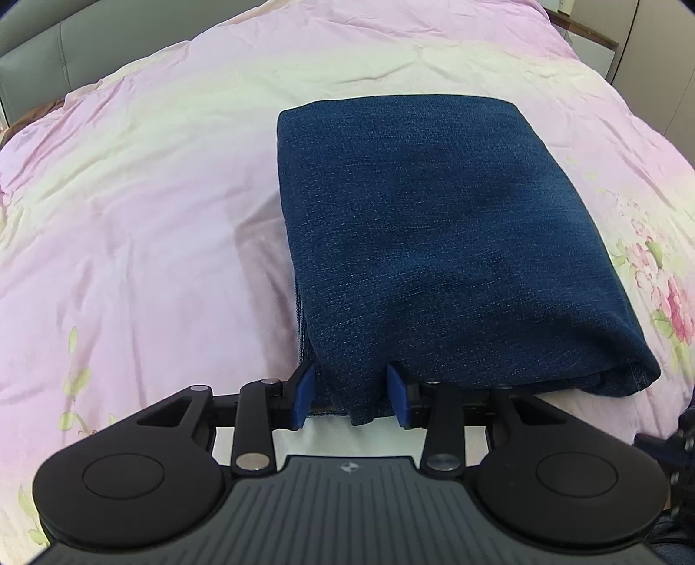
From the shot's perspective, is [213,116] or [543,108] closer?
[213,116]

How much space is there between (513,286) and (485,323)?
0.093 feet

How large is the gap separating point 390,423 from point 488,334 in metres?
0.074

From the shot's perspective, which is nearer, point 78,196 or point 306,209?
point 306,209

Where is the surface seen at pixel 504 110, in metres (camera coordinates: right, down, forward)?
(0.140, -0.164, 0.237)

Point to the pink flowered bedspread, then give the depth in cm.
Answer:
[143, 209], 25.2 cm

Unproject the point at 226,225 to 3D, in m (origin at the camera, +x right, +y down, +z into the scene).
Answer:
(-0.100, -0.053, 0.245)

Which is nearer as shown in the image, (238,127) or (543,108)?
(238,127)

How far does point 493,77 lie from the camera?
0.435 meters

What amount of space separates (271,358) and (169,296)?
0.094 m

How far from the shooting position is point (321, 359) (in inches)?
5.83

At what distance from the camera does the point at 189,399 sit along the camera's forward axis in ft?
0.289

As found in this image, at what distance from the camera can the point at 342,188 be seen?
0.187m

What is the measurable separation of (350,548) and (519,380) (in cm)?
15.2

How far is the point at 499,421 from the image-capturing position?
79 millimetres

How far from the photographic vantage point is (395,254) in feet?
0.578

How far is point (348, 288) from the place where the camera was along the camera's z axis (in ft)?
0.542

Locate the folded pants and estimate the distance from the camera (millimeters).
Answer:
[435,226], 187 millimeters

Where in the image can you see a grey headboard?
(35, 57)

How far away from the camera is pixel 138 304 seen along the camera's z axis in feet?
0.671
